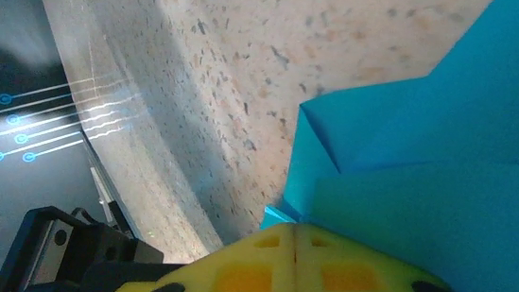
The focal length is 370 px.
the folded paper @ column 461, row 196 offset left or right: 1 in to the right
